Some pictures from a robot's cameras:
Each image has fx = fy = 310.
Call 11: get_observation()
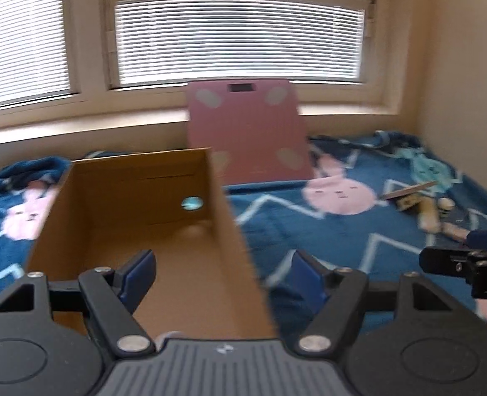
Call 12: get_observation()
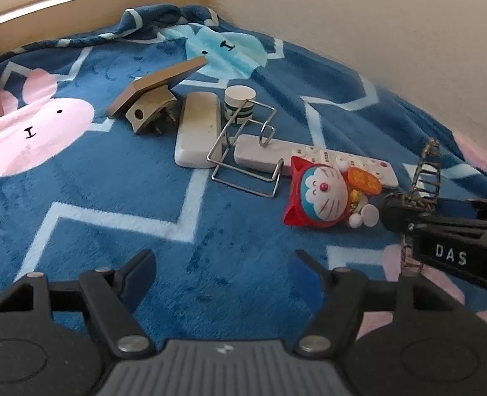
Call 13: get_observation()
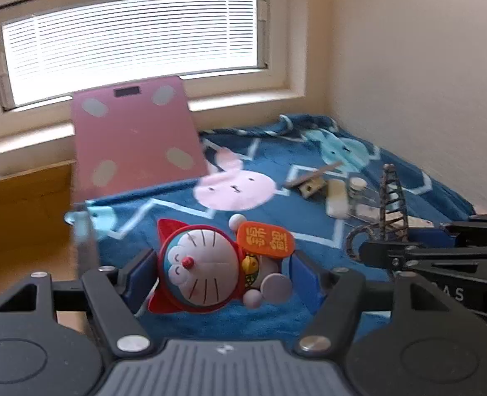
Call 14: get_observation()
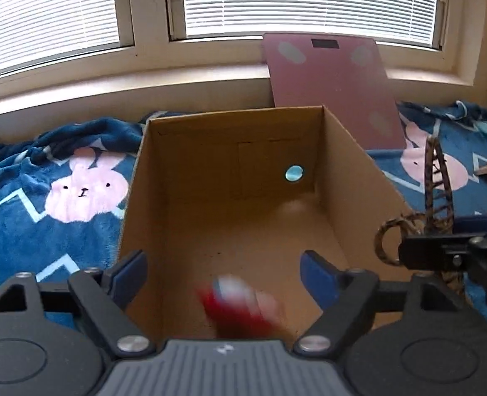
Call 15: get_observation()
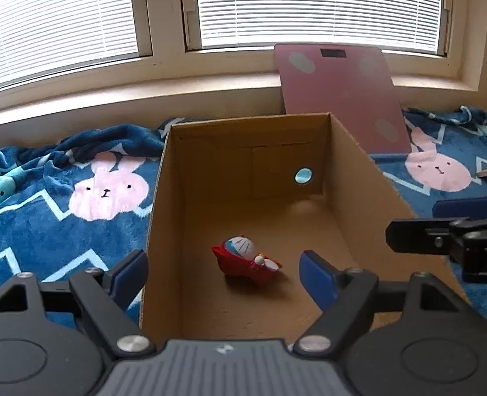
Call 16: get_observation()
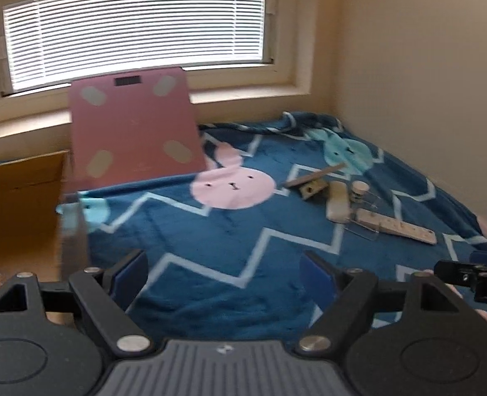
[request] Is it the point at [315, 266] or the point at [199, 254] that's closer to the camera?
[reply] That's the point at [315, 266].
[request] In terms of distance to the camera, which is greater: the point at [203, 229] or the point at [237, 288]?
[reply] Farther: the point at [203, 229]
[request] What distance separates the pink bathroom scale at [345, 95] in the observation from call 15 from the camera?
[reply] Close to 0.571 m.
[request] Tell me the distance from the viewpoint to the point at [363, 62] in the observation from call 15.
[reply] Roughly 0.590 m from the viewpoint.
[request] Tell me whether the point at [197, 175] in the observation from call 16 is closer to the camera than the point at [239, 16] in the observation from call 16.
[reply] Yes.
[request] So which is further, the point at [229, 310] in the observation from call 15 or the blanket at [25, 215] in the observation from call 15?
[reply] That's the blanket at [25, 215] in the observation from call 15.
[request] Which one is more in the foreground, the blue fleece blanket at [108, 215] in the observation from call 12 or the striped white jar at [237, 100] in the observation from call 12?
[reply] Closer: the blue fleece blanket
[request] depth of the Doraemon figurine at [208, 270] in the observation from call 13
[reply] I'd say 0.137 m.
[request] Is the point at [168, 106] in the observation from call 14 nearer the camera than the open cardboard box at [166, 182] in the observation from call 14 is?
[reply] No.
